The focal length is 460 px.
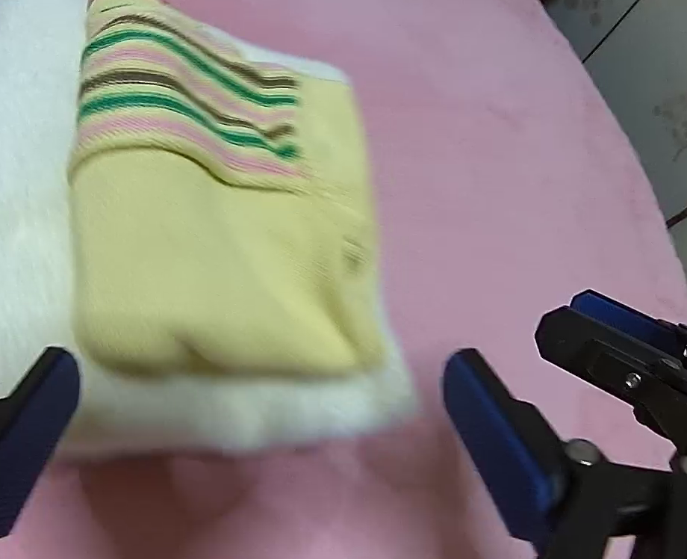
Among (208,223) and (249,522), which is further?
(249,522)

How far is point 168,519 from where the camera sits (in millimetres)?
277

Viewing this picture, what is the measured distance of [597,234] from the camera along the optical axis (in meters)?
0.605

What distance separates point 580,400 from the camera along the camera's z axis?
469 millimetres

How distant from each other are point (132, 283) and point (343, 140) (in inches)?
5.39

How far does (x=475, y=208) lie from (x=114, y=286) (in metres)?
0.440

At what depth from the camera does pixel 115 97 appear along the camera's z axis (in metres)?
0.152

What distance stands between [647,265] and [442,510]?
0.546 m

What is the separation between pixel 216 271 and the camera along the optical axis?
0.169 meters

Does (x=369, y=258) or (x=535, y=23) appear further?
(x=535, y=23)

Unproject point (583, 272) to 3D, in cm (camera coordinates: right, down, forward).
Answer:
(32.2, -0.1, 55.6)

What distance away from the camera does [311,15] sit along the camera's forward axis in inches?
21.18

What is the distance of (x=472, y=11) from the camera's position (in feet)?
2.410

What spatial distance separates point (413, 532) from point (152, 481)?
0.691 ft

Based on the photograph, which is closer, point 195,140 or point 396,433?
point 195,140

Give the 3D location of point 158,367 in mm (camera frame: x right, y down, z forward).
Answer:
(-66, 33, 157)

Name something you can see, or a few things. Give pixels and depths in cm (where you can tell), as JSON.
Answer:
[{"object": "pink bedspread", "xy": [482, 92], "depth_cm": 62.1}, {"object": "folded white fluffy garment", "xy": [5, 197]}, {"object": "folded yellow sweater", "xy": [213, 242], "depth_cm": 17.2}]

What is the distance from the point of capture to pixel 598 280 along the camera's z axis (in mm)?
566
